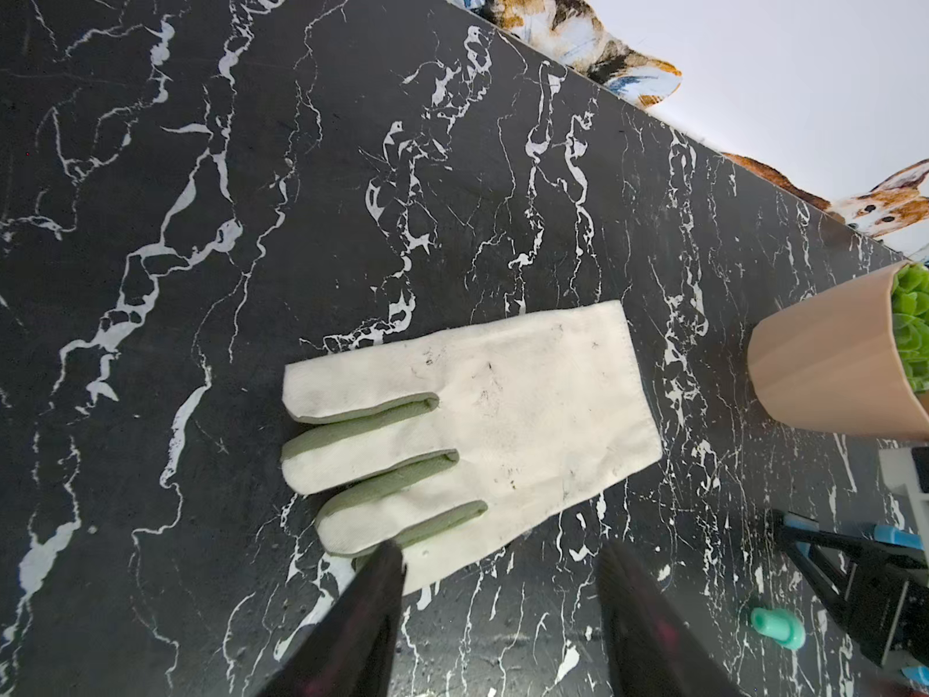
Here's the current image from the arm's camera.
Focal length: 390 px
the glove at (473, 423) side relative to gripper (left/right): left
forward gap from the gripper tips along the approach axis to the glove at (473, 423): 141 millimeters
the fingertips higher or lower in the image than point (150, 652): higher
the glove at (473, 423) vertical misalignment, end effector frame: down 72 millimeters
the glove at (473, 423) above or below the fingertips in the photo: above
